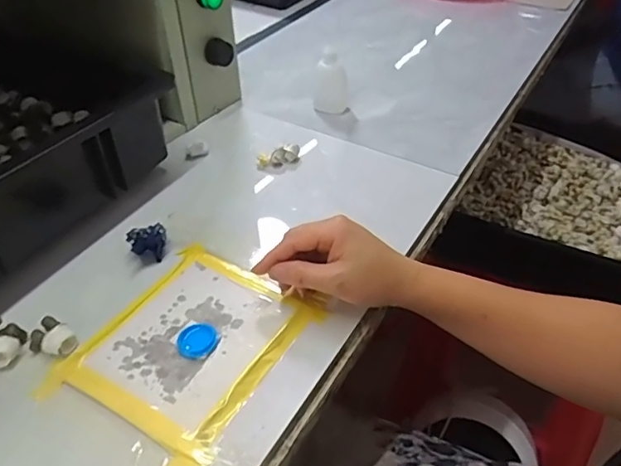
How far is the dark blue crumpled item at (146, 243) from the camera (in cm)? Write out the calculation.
Opposite edges: (126, 241), (167, 241)
Actual size ~ 3.6 cm
Size in the image = 167 - 126 = 41 px
Focal length ~ 530 px
Distance = focal length * actual size / size in the image = 530 * 3.6 / 41 = 46.5 cm
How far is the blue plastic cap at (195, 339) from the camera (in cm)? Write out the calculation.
Opposite edges: (175, 341), (219, 341)
Actual size ~ 3.3 cm
Size in the image = 219 - 175 = 44 px
Distance = focal length * actual size / size in the image = 530 * 3.3 / 44 = 39.8 cm
